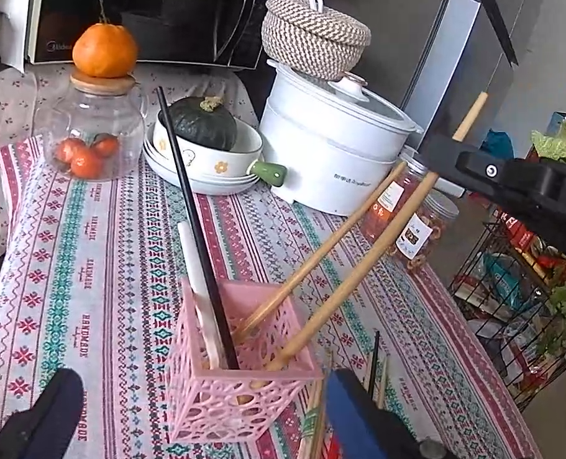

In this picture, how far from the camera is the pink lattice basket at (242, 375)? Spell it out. one hundred eighty-seven millimetres
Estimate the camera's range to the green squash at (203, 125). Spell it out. four hundred sixty-one millimetres
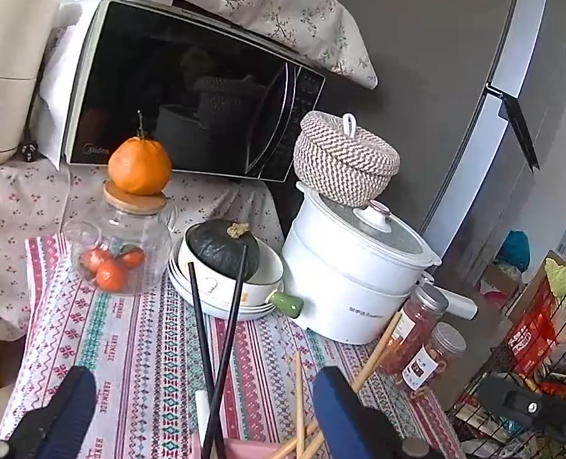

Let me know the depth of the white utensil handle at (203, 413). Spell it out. two hundred twenty-five millimetres
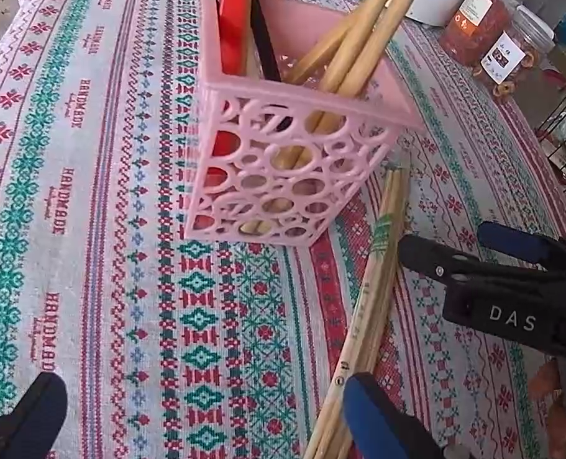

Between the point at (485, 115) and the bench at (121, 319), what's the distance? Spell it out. four hundred sixteen millimetres
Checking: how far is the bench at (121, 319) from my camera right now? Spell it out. one hundred fifty-three millimetres
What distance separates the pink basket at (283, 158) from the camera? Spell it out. one hundred forty-two millimetres
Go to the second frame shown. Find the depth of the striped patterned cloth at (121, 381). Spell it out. three hundred forty-one millimetres
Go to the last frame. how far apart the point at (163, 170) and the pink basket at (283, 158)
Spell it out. eighty-five millimetres
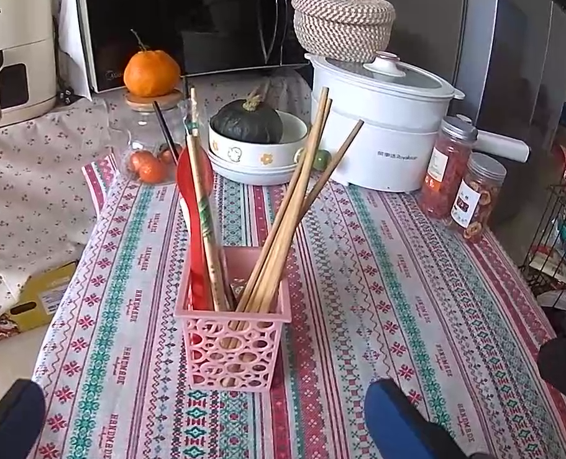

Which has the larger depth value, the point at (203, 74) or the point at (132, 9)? the point at (203, 74)
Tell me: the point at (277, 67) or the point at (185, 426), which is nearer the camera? the point at (185, 426)
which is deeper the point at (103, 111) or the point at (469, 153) the point at (103, 111)
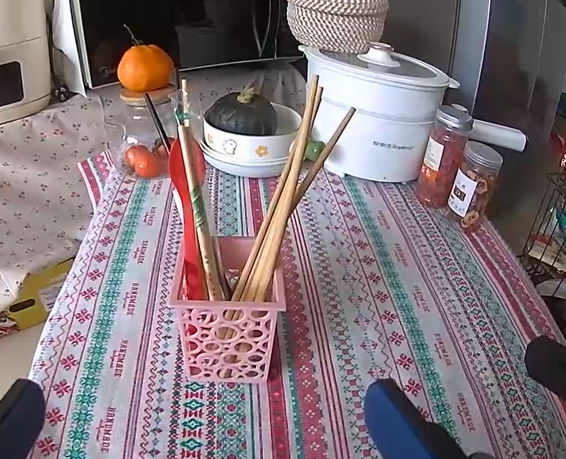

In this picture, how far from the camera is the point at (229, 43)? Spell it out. six hundred sixty-five millimetres
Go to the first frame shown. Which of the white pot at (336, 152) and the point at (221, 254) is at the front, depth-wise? the point at (221, 254)
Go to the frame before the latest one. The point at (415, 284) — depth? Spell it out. four hundred thirty-eight millimetres
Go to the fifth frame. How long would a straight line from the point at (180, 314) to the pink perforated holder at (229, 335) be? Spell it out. forty-one millimetres
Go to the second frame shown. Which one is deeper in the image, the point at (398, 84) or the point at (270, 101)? the point at (398, 84)
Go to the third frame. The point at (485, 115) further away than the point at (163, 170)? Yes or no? yes
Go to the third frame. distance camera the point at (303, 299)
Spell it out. one hundred eighty-nine millimetres
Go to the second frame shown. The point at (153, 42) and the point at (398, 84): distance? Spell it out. five hundred fifty-five millimetres
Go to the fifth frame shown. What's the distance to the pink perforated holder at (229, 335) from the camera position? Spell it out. two hundred sixty-three millimetres
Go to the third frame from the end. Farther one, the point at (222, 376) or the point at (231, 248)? the point at (231, 248)
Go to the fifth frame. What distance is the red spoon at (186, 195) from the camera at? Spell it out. two hundred sixty-six millimetres
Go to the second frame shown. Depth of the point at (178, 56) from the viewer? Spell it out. five hundred millimetres
